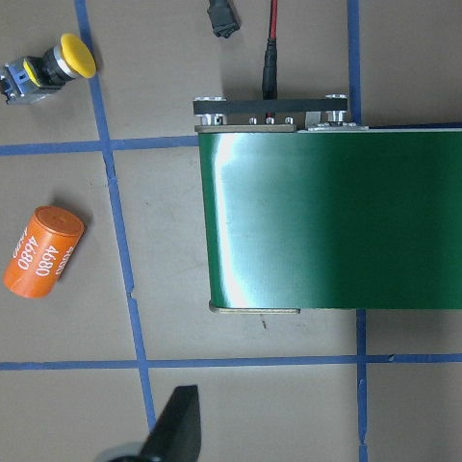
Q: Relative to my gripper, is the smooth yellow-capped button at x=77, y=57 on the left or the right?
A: Left.
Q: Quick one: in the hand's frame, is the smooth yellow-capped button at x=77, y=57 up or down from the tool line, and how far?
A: Up 7.2in.
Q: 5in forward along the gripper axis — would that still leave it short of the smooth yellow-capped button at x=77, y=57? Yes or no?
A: Yes.
